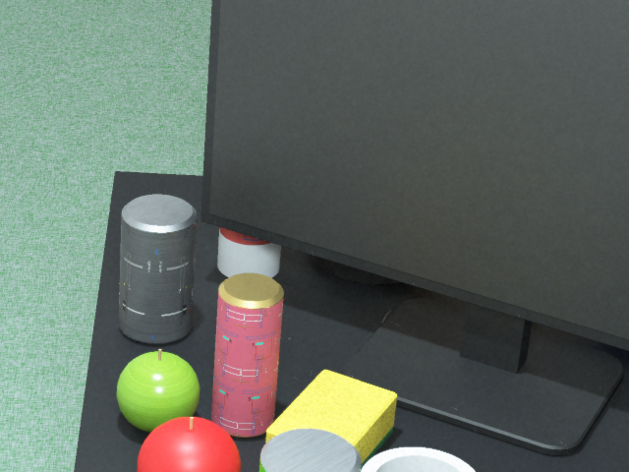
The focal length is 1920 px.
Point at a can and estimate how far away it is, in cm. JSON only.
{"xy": [156, 268], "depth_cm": 167.4}
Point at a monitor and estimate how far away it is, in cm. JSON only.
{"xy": [443, 188], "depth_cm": 164.2}
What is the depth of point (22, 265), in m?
3.201
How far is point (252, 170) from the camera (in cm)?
172.2
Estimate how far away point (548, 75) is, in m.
1.553
